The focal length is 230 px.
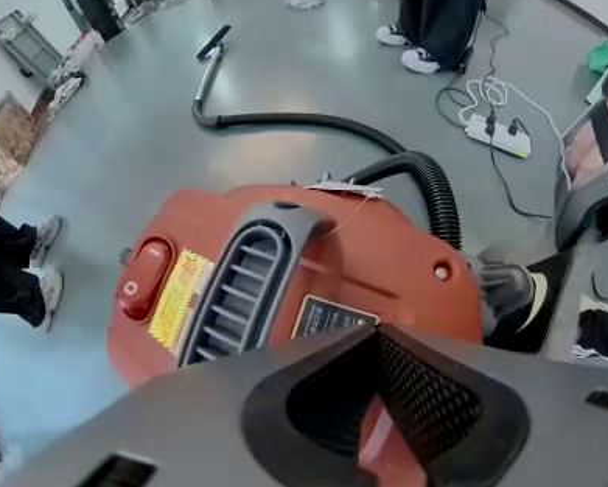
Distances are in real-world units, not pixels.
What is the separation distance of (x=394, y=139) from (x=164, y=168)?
0.799 metres

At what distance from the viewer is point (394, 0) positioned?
0.981 metres

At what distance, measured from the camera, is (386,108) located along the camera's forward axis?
0.675m

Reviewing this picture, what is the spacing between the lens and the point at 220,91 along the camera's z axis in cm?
90.0

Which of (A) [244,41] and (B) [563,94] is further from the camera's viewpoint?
(A) [244,41]

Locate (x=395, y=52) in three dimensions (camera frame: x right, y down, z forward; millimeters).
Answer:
(351, -835, 770)

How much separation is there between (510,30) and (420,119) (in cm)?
119.4

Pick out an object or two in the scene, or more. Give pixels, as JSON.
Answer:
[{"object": "vacuum cleaner", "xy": [331, 268]}]

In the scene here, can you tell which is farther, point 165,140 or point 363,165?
point 165,140

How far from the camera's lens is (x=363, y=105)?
70.1 cm

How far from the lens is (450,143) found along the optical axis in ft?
1.909

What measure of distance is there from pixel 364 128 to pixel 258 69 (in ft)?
2.059

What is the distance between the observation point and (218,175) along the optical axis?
29.01 inches

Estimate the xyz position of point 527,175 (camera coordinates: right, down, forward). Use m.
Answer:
(0.672, -0.198, 0.487)

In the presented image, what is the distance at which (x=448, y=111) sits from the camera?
2.022ft

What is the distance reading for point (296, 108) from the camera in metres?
0.759

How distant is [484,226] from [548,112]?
66.6 centimetres
